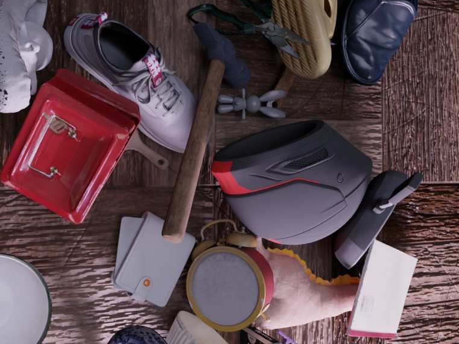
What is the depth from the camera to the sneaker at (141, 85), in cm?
76.7
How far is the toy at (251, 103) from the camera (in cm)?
87.4
